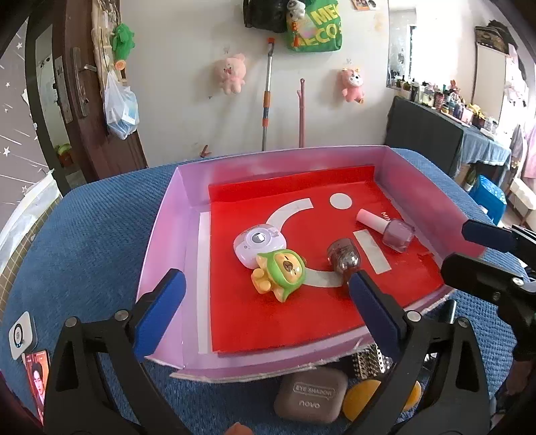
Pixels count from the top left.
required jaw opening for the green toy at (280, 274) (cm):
4
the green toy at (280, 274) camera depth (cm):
16
